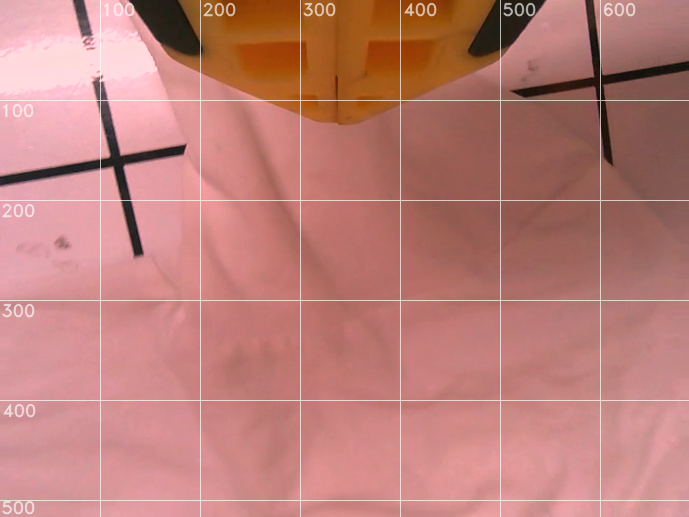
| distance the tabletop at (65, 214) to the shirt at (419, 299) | 14.1 cm |
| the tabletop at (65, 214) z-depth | 15.7 cm |
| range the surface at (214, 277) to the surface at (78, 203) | 5.7 cm |
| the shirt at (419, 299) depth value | 17.7 cm |
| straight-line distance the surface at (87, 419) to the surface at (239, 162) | 11.6 cm |
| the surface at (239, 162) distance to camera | 16.3 cm |
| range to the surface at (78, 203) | 15.8 cm |
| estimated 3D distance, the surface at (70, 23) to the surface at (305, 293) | 13.1 cm |
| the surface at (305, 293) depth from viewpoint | 17.1 cm |
